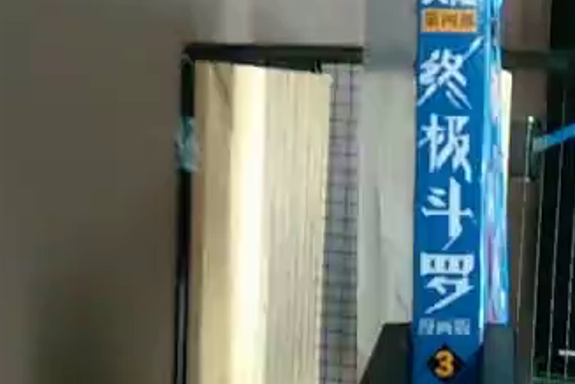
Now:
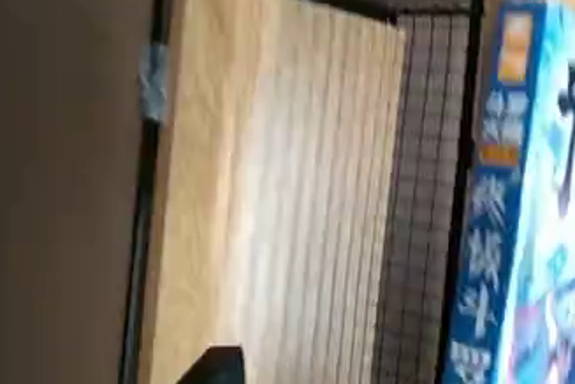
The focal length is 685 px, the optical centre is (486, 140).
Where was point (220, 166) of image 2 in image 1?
[230, 196]
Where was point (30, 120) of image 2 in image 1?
[122, 182]
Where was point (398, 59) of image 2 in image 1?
[327, 98]
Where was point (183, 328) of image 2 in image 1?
[215, 310]
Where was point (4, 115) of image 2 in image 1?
[110, 181]
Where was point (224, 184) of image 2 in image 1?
[233, 208]
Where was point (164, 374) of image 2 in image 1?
[206, 343]
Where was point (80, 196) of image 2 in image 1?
[149, 228]
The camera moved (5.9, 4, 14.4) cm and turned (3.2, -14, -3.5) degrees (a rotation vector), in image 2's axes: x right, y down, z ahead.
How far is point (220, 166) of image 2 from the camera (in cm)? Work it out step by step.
Match in image 1: (230, 196)
Lens distortion: small
With the camera's turn undone = (230, 196) rotated by (-3.2, 14, 3.5) degrees = (403, 221)
Disparity in x = 403 − 220 = 183 px
Pixels from centre = 403 − 486 = -83 px
Depth = (focal length × move right − pixels from centre × move ahead) / disparity = (685 × 5.9 − (-83) × 14.4) / 183 = (4041.5 − (-1195.2)) / 183 = 5236.7 / 183 = 28.6 cm
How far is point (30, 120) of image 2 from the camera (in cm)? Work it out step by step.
Match in image 1: (122, 182)
Lens distortion: small
With the camera's turn undone = (122, 182) rotated by (-3.2, 14, 3.5) degrees = (312, 200)
Disparity in x = 312 − 30 = 282 px
Pixels from centre = 312 − 486 = -174 px
Depth = (focal length × move right − pixels from centre × move ahead) / disparity = (685 × 5.9 − (-174) × 14.4) / 282 = (4041.5 − (-2505.6)) / 282 = 6547.1 / 282 = 23.2 cm
